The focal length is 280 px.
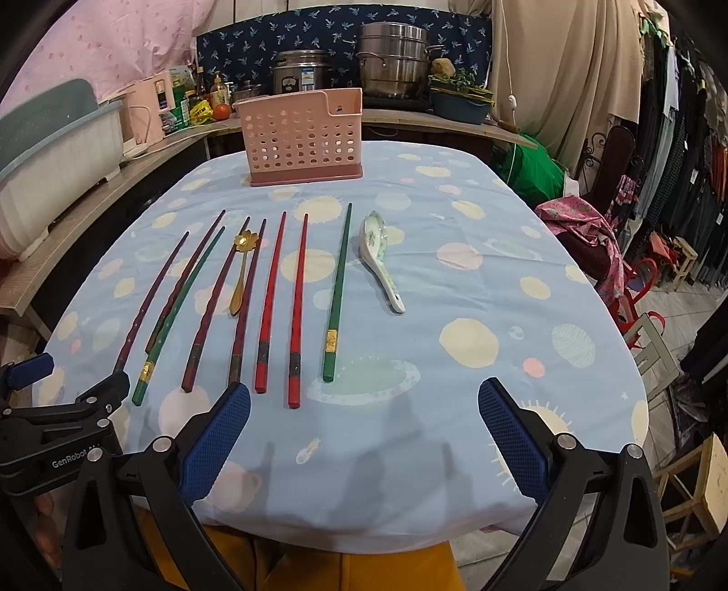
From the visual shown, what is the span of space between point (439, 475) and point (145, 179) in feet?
2.93

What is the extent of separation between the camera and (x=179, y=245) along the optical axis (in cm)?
29.7

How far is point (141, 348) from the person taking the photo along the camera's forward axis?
0.631 ft

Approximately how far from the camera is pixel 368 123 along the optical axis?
2.534 ft

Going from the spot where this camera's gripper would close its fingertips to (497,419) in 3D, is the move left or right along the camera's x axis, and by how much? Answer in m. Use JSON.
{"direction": "right", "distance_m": 0.050}

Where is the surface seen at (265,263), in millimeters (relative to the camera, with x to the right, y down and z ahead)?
(-100, -42, 268)

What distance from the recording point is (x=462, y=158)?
1.762ft

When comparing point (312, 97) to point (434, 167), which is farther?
point (434, 167)

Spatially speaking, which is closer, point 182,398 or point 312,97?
point 182,398

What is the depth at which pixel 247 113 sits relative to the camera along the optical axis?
1.051ft

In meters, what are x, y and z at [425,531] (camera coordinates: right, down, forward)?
(0.033, 0.127, 0.118)

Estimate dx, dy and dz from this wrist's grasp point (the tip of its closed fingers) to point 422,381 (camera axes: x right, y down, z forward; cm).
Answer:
(3.7, 1.5, 5.5)

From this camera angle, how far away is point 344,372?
189 millimetres

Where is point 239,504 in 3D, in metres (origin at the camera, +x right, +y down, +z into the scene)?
(-0.074, 0.116, 0.122)

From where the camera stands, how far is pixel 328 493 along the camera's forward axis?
13.3 cm

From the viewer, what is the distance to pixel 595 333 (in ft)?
0.68

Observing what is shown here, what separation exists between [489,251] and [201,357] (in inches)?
11.69

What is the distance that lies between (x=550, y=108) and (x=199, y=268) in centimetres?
159.2

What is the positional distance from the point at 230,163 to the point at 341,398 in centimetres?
58.4

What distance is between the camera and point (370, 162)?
1.552 ft

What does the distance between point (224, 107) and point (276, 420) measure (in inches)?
46.88

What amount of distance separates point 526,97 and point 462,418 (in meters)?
1.47

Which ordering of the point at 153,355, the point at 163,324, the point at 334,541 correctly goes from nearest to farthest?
1. the point at 334,541
2. the point at 153,355
3. the point at 163,324

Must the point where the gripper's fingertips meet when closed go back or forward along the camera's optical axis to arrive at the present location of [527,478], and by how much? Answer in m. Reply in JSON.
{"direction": "back", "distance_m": 0.065}

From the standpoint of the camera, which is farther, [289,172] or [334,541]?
[289,172]

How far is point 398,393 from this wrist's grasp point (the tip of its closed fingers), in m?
0.06

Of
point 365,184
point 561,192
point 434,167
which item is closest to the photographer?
point 365,184
